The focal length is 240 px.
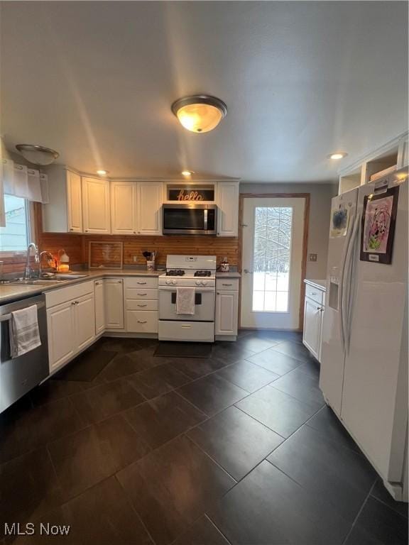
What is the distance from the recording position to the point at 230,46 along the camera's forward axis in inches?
42.9

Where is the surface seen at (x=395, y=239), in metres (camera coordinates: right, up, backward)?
(0.98, 0.17, -1.23)

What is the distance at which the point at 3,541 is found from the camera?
104cm

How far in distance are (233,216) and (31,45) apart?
8.53ft

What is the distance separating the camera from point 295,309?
367 cm

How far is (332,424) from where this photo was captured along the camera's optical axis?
178 centimetres

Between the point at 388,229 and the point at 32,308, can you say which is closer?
the point at 388,229

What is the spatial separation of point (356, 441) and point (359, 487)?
28 cm

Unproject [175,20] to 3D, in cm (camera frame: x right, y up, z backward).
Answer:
(-12, 102, -96)

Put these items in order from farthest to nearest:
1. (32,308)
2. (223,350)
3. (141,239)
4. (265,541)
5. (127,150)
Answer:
(141,239) > (223,350) > (127,150) > (32,308) > (265,541)

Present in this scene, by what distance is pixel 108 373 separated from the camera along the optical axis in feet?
7.98

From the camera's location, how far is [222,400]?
2025mm

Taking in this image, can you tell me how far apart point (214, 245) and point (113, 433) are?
267cm

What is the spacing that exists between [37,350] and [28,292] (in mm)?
512

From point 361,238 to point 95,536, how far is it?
6.81ft

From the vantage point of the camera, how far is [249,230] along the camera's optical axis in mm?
3617

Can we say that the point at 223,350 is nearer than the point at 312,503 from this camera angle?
No

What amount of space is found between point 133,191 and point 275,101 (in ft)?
8.00

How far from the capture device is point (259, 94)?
4.70 ft

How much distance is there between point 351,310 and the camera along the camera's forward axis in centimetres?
158

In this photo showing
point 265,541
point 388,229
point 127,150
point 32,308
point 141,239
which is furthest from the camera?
point 141,239

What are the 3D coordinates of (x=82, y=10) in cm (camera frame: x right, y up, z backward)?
(-48, 103, -94)

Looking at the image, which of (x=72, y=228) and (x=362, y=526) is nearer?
(x=362, y=526)
